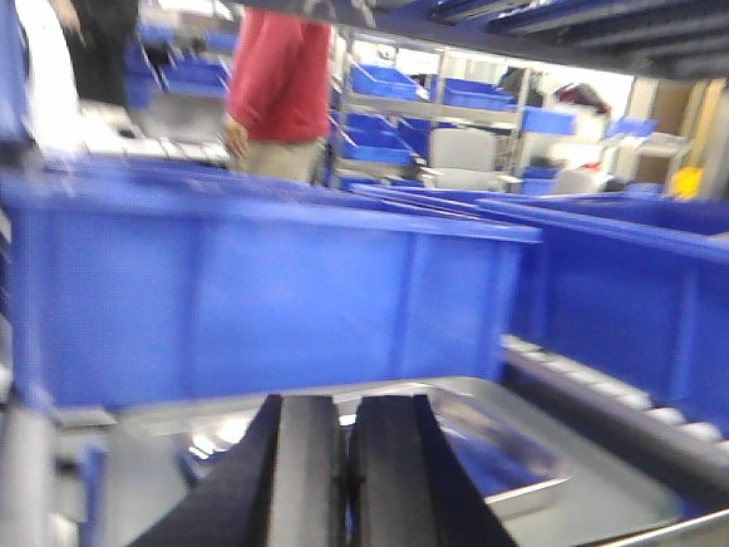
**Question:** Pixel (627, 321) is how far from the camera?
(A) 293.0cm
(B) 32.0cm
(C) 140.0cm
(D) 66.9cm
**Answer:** D

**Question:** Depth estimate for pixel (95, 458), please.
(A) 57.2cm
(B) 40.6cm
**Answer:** B

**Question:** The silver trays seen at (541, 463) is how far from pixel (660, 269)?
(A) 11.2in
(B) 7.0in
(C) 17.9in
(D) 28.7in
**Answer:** A

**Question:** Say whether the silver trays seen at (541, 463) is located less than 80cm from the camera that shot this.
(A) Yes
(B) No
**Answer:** A

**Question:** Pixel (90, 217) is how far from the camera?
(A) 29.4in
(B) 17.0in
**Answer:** B

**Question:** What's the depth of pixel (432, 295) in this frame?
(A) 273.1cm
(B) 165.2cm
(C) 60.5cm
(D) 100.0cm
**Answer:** C

